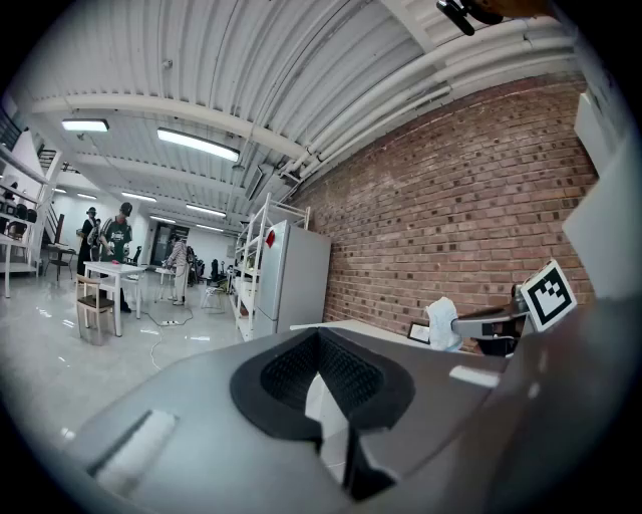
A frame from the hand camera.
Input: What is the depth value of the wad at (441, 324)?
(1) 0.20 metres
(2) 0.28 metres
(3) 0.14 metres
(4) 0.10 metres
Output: (1)
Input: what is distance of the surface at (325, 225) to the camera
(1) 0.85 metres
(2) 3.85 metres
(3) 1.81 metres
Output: (3)
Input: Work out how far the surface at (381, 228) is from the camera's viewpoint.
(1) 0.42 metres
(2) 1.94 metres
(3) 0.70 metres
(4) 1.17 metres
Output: (4)
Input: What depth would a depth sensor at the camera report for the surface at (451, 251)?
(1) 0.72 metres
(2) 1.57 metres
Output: (1)
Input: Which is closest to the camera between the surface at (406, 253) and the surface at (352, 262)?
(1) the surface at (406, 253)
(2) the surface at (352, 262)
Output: (1)
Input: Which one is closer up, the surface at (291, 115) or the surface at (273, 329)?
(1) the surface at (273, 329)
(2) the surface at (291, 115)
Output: (1)
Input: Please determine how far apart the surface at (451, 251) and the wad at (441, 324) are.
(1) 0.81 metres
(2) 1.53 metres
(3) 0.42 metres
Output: (1)
